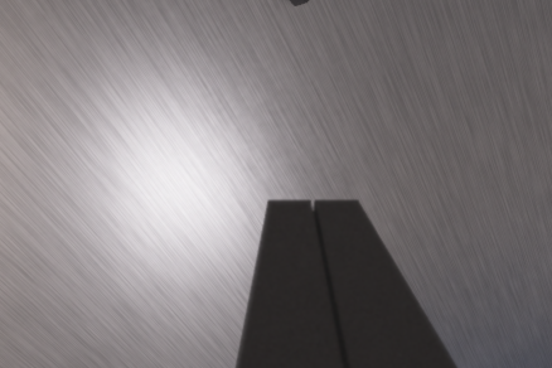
Query: Exercise: find the lateral displacement from the fingertips to point column 77, row 130. A rough figure will do.
Result: It's 3 inches left.
Query: how far ahead along the gripper direction is point column 77, row 130
A rough figure will do.
Result: 5 inches.
